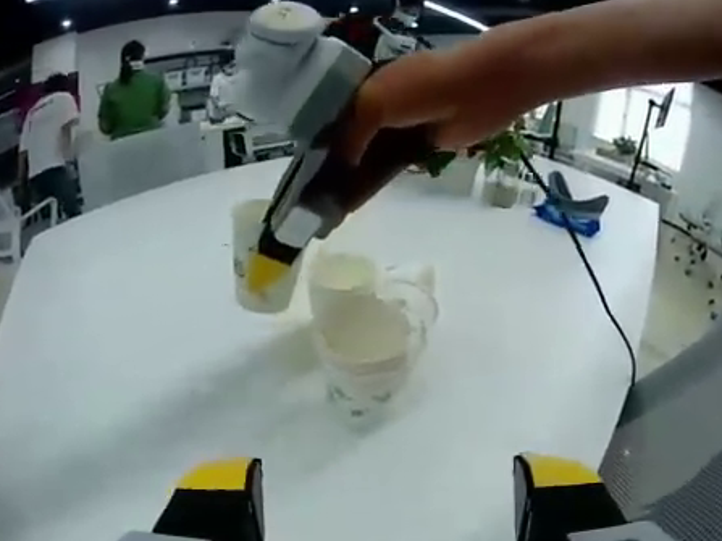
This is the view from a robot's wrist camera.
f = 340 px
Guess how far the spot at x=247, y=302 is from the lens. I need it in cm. 29 centimeters
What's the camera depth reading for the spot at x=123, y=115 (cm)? 163 centimeters
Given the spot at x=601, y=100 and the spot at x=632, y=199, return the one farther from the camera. the spot at x=601, y=100
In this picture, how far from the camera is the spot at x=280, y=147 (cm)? 305 centimeters
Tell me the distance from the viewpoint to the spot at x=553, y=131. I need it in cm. 190 centimeters
